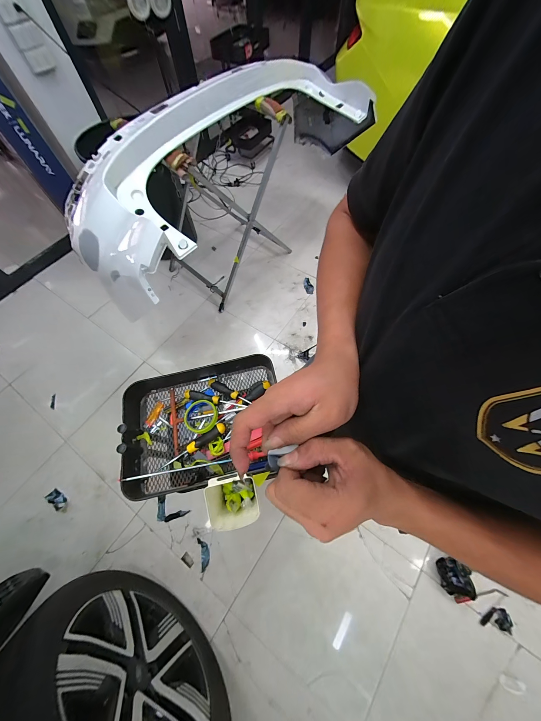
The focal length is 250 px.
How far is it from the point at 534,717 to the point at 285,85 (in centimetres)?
289.7

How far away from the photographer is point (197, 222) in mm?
2122

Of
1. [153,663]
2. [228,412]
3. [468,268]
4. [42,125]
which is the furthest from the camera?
[42,125]

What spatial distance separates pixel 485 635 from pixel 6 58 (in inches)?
138.78

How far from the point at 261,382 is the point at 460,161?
2.006 feet

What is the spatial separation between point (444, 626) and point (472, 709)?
0.768 ft

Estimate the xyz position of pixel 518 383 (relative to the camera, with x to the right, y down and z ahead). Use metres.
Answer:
(0.150, 0.014, 0.149)

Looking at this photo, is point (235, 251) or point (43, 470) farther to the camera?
point (235, 251)

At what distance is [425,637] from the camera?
1003 millimetres

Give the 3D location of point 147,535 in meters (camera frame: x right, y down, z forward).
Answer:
(-0.595, 0.845, 1.186)

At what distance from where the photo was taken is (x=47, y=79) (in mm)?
1403

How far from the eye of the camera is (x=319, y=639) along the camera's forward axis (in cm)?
103.1

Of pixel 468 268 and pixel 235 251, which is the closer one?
pixel 468 268

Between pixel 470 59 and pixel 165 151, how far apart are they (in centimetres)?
122.4

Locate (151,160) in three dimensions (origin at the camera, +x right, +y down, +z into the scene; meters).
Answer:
(-0.470, -0.789, 0.970)

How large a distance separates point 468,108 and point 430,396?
196mm

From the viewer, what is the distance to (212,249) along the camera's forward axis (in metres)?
1.98

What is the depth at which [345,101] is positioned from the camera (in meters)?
1.28

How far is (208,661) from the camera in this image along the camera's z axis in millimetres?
911

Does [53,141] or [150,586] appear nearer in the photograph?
[150,586]

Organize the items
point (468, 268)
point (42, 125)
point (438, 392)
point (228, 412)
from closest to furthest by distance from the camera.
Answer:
point (468, 268) → point (438, 392) → point (228, 412) → point (42, 125)

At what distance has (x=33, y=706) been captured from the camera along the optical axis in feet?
1.81

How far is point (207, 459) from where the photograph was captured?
644mm
